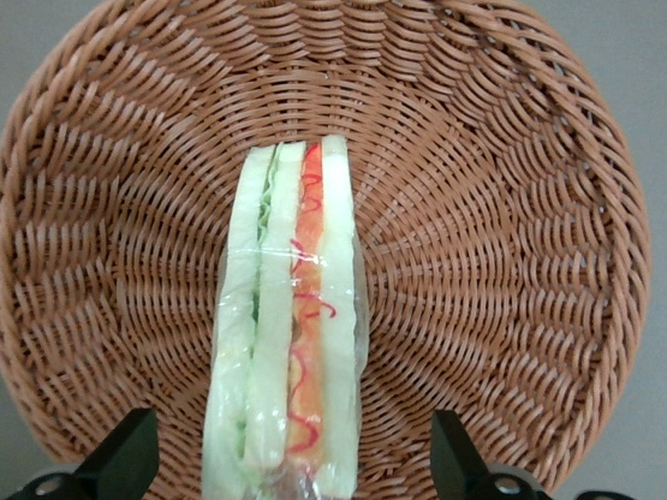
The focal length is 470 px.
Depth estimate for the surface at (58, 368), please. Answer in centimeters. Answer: About 22.4 cm from the camera.
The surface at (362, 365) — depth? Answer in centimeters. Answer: It's roughly 16.4 cm from the lens.
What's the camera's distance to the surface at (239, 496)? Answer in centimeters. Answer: That's 13.5 cm.
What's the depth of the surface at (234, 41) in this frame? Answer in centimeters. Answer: Estimated at 21.4 cm.
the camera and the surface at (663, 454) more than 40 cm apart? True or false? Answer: false
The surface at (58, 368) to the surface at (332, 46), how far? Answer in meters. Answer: 0.203 m
